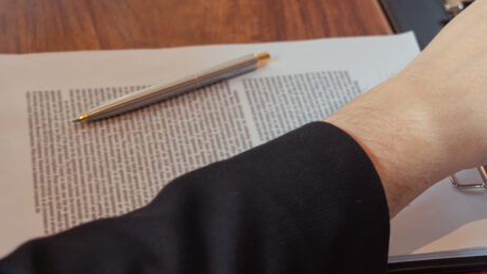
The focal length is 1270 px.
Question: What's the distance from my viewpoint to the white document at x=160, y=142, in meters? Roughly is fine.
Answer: Roughly 0.68 meters

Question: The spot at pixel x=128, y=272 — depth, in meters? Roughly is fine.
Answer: Roughly 0.54 meters

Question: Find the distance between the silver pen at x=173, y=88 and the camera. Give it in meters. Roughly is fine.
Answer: Roughly 0.72 meters

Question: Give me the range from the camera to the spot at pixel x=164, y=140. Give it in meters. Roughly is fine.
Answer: Roughly 0.69 meters

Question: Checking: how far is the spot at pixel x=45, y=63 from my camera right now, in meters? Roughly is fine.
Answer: Roughly 0.73 meters

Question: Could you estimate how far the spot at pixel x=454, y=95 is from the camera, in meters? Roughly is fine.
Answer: Roughly 0.65 meters

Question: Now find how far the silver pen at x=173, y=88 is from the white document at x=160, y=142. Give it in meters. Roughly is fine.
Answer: Roughly 0.04 meters

